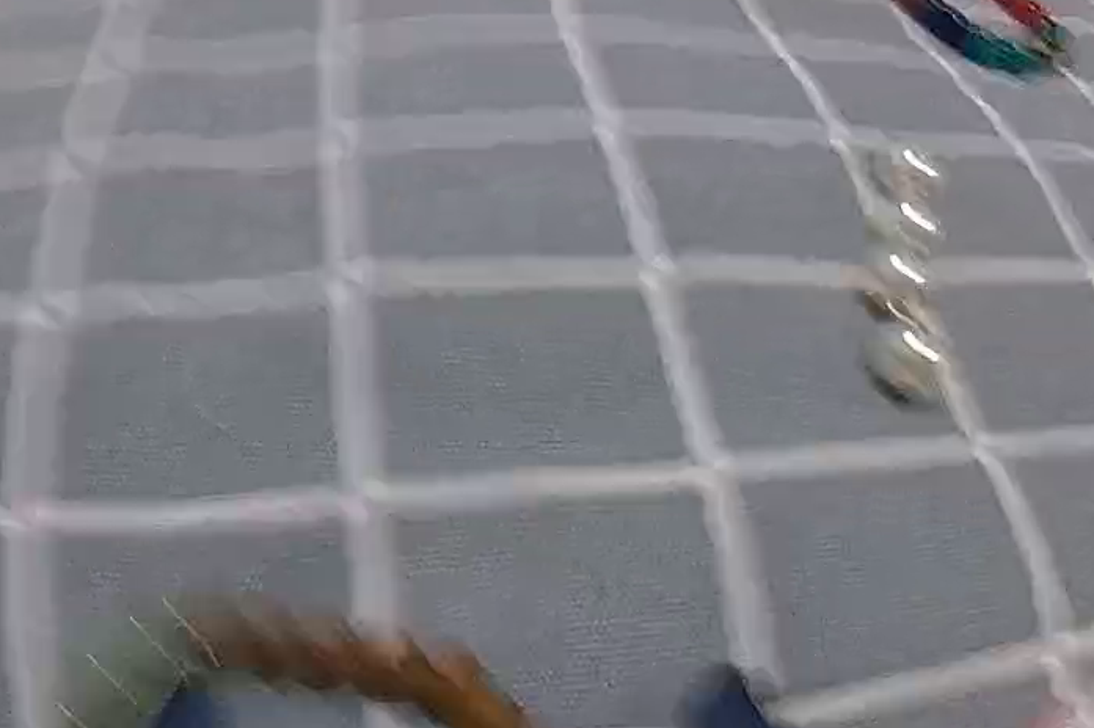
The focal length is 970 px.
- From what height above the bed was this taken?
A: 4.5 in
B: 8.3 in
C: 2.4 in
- A
